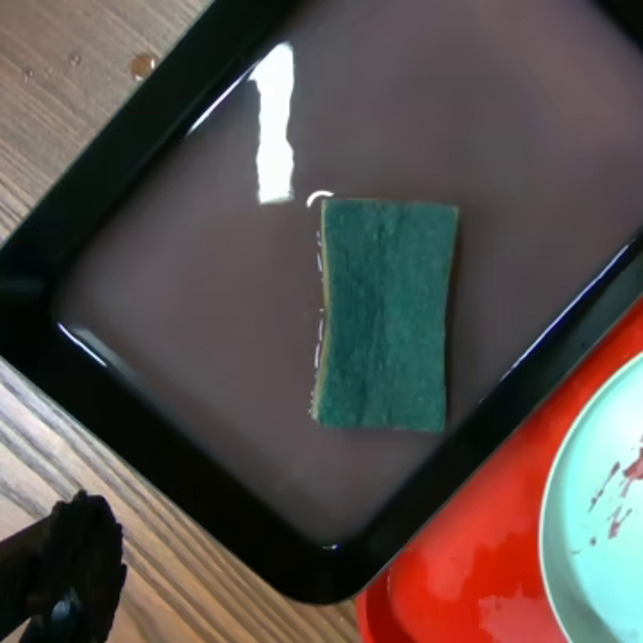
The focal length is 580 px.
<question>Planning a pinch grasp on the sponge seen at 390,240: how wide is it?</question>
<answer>I'd estimate 1.8 inches.</answer>
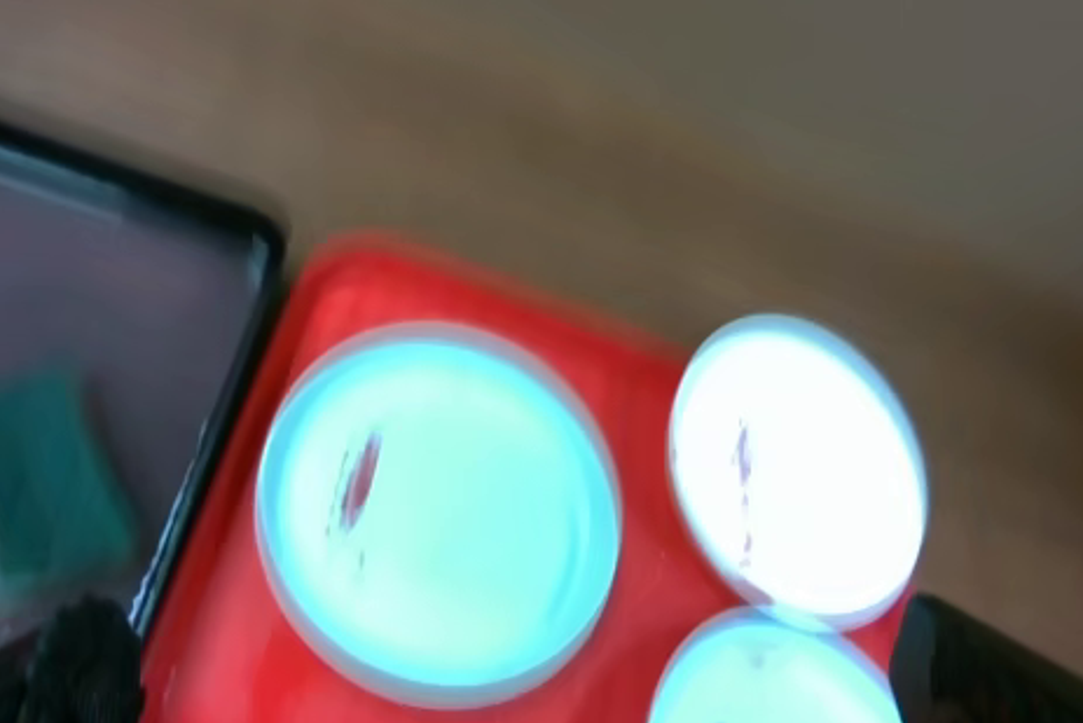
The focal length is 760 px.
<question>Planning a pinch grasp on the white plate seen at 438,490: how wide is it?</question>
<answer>I'd estimate 7.3 inches.</answer>
